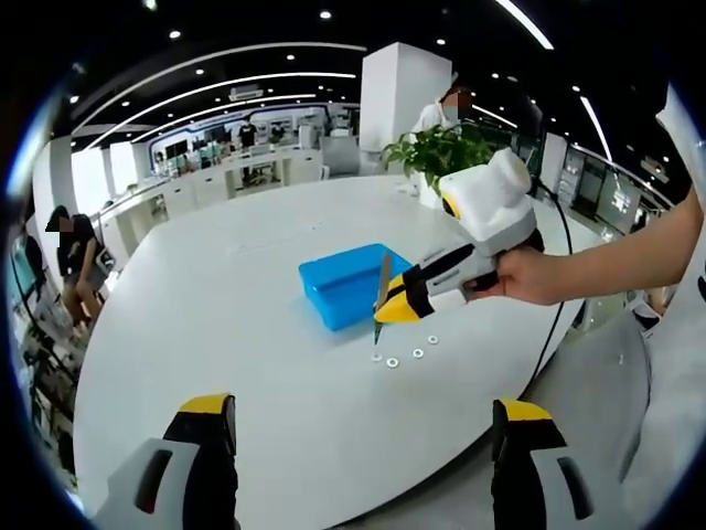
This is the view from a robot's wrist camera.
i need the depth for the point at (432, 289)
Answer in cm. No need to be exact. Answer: Estimated at 20 centimetres.
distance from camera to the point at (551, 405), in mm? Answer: I'd estimate 223 millimetres.
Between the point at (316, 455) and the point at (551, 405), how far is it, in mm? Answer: About 320 millimetres, straight-line.
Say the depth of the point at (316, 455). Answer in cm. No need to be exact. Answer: Roughly 20 centimetres.
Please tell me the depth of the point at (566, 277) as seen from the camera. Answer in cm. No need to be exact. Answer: That's 16 centimetres.
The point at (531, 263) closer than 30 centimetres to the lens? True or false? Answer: True
